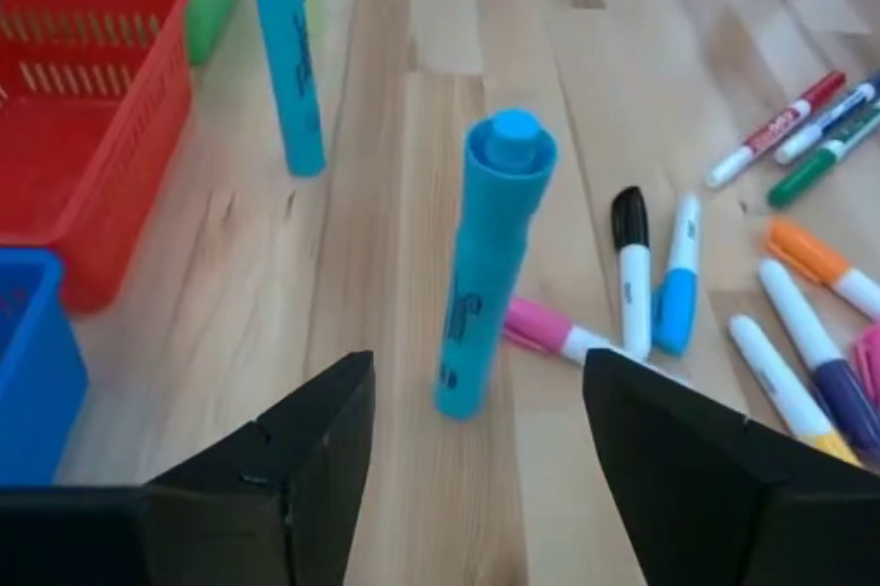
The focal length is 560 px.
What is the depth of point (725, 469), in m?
0.07
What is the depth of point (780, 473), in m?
0.06
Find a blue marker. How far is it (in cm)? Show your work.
Pixel: (276, 9)
Opposite edges: (270, 72), (311, 66)
Apparent size = sqrt((311 - 270)^2 + (72 - 66)^2) = 41 px
Physical size ≈ 1.6 cm
Distance from the camera = focal length * physical size / apparent size = 560 * 1.6 / 41 = 21.9 cm
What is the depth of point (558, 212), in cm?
25.9
